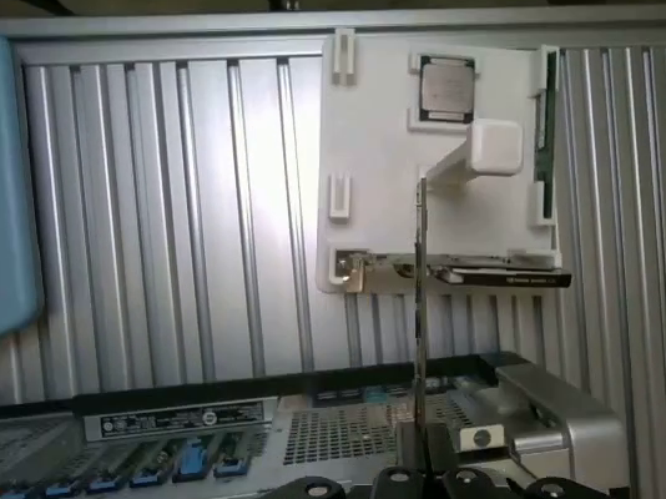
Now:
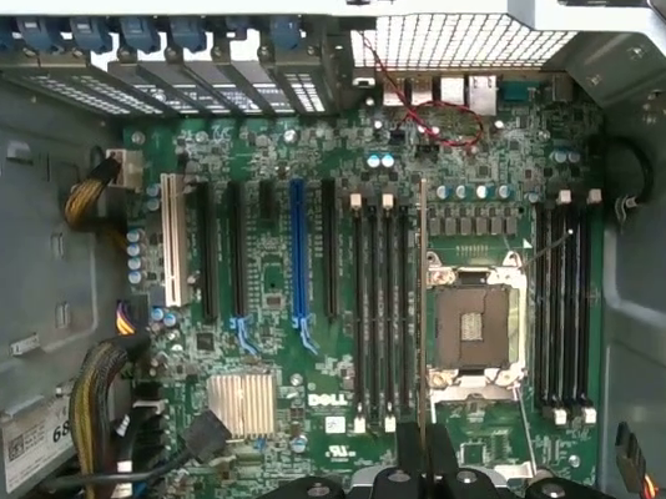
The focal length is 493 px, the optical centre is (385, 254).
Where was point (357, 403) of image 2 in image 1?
out of view
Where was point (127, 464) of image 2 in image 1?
out of view
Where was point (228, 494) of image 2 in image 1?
out of view
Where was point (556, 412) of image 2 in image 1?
out of view
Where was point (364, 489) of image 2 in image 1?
on the gripper
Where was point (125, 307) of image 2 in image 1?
out of view
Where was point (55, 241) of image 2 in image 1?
out of view
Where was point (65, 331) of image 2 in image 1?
out of view
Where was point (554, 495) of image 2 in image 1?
on the gripper
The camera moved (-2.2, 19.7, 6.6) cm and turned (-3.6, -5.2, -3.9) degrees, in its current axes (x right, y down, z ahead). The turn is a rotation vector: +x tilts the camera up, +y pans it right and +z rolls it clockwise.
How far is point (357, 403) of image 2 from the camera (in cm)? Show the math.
In image 1: out of view, so can't triangulate
Estimated depth ≈ 33.9 cm
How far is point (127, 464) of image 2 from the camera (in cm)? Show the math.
In image 1: out of view, so can't triangulate
Estimated depth ≈ 29.1 cm
